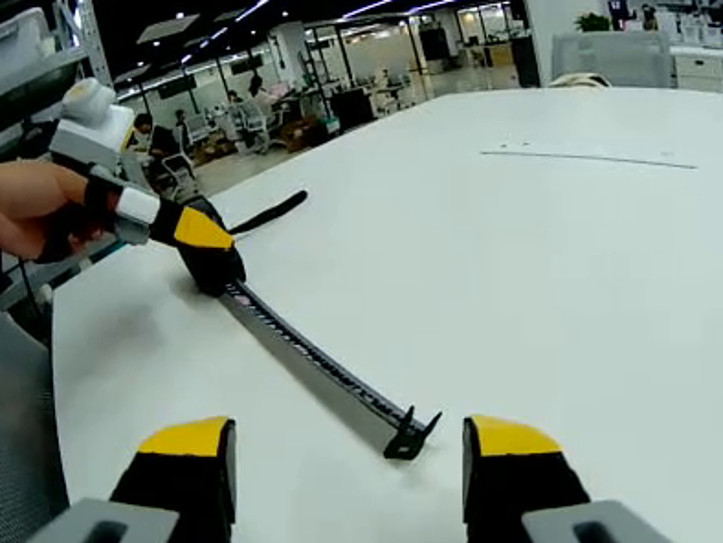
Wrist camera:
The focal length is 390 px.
Q: I wonder if the end hook seen at [410, 433] is further away from the camera than the point at [248, 301].
(A) No
(B) Yes
A: (A) No
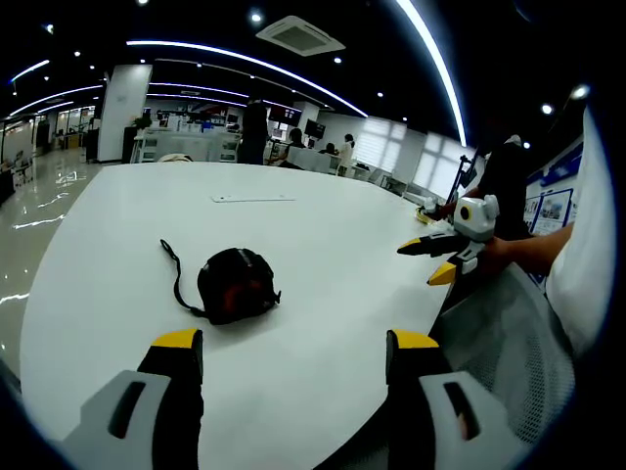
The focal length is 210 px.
Q: I wonder if the strap seen at [178, 296] is further away from the camera than the power strip seen at [252, 199].
(A) Yes
(B) No
A: (B) No
